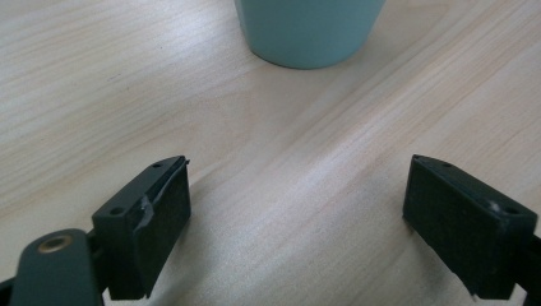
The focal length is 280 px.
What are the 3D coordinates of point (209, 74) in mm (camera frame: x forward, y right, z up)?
(135, -30, 38)

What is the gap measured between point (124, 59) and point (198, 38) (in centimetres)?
3.9

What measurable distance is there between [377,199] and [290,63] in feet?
0.242

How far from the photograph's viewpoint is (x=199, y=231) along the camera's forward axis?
0.100 meters

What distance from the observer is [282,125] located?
0.121 m

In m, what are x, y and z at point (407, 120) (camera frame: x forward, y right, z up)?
(0.123, 0.061, 0.015)

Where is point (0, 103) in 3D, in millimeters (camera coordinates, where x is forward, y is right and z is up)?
(126, -124, 23)

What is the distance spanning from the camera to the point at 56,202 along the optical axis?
104mm

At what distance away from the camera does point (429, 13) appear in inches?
6.30

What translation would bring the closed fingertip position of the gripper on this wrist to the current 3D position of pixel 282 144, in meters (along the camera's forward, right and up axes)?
(0.003, -0.005, 0.011)

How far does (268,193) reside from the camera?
4.19 inches

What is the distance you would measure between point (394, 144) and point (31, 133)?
0.156 metres

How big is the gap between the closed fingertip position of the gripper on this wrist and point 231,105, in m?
0.042

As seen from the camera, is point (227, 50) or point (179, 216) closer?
point (179, 216)

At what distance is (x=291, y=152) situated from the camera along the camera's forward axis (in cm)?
11.5

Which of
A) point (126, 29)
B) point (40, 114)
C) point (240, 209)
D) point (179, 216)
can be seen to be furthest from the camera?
point (126, 29)

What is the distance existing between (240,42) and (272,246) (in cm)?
10.5

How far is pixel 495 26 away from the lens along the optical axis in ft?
0.508

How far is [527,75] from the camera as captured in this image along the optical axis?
0.447 feet

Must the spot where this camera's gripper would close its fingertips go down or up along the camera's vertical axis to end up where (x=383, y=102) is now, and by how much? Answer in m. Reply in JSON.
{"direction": "up", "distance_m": 0.031}

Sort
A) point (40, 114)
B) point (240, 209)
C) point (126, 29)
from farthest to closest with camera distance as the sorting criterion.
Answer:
point (126, 29), point (40, 114), point (240, 209)

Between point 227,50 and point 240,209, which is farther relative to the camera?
point 227,50

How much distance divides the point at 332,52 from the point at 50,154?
13.0cm

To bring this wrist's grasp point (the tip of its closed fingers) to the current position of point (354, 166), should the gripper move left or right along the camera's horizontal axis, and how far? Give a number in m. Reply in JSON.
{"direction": "right", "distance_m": 0.024}

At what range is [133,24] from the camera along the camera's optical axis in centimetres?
15.3

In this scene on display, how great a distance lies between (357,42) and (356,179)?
0.227 ft

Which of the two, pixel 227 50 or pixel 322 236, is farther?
pixel 227 50
